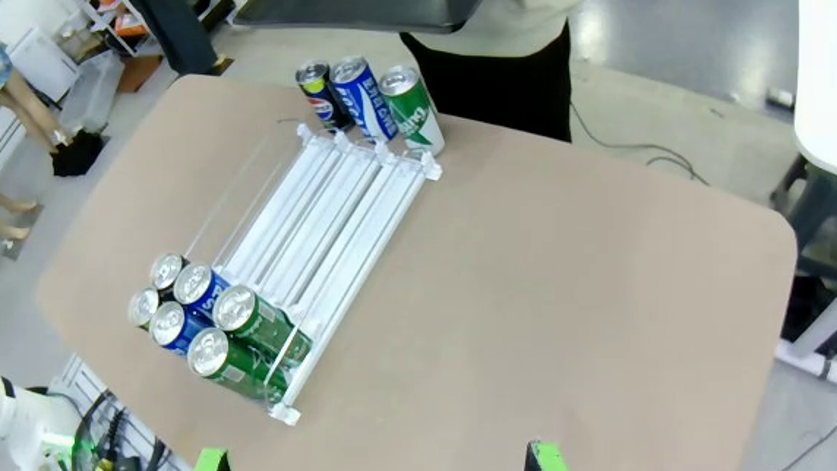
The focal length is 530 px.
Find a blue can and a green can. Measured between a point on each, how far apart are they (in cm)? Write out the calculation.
Blue can: pixel (174, 326), depth ≈ 55.1 cm
Green can: pixel (242, 313), depth ≈ 52.7 cm
Offset across the image ≈ 8.7 cm
Depth offset = 55.1 − 52.7 = 2.4 cm
Distance = √(offset across the image² + depth offset²) = √(8.7² + 2.4²) = 9.0 cm
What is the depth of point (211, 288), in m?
0.56
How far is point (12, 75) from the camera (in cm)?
221.8
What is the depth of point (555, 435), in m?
0.51
